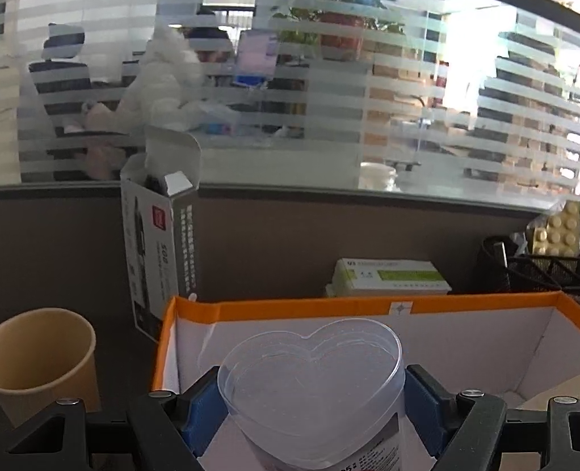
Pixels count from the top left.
Prompt: Give me the difference in range between the upright carton at (x=160, y=249) and the tan paper cup at (x=40, y=363), the first being farther. Use m. Leave out the unit.
Response: 0.070

Prompt: Tell me the distance between the camera and the point at (x=319, y=364). Use m. Leave out the unit.
Response: 0.122

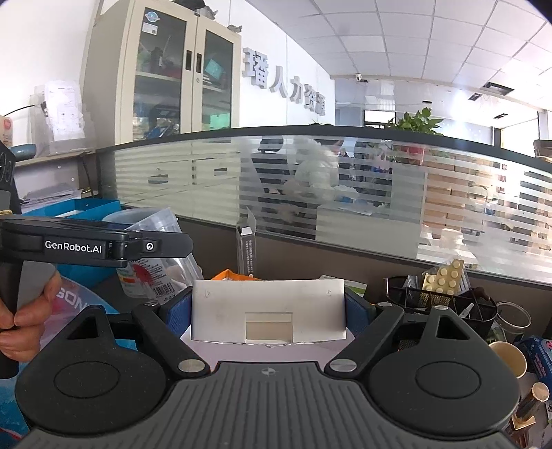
Prompt: Give me the difference in range between the point at (x=200, y=110) and the point at (x=145, y=74), the first being farther. Use m. Leave out the unit.
Response: 0.318

Prompt: Tell me the distance between the camera and the point at (x=121, y=81). Use m. Leave out the unit.
Response: 0.751

